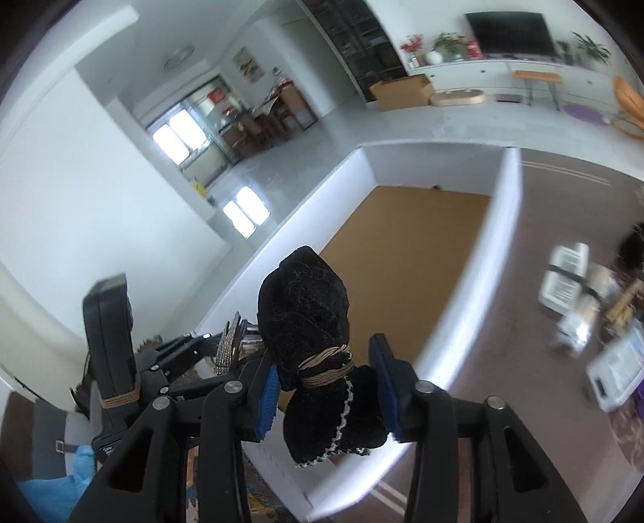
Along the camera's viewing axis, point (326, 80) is 323 centimetres out.
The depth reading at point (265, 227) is 211 centimetres.
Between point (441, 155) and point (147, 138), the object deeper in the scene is point (147, 138).
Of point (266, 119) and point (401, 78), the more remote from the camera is point (266, 119).
